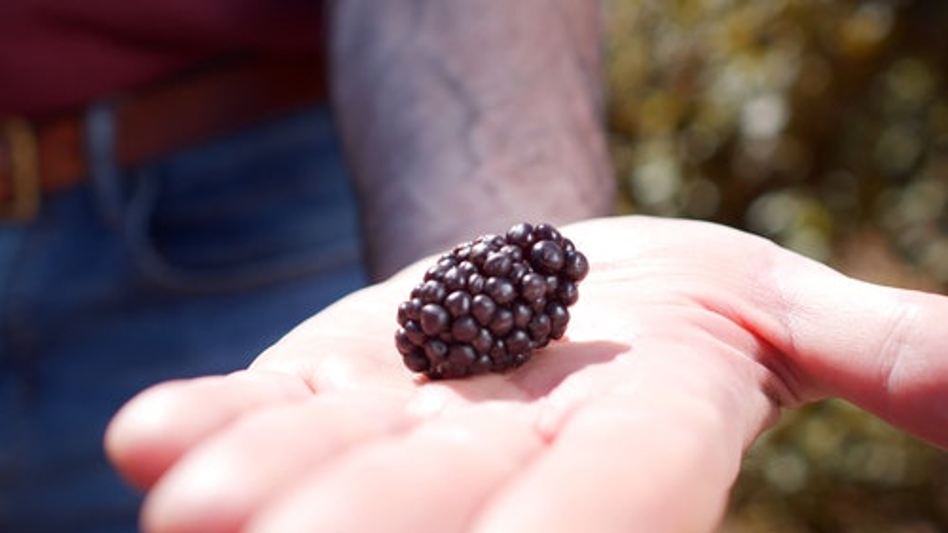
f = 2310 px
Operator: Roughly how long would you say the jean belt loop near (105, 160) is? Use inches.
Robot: Approximately 2.0 in.
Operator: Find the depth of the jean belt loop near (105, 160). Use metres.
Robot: Estimated at 0.999 m.
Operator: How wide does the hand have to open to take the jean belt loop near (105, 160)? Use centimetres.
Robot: Around 1.2 cm, I'd say.
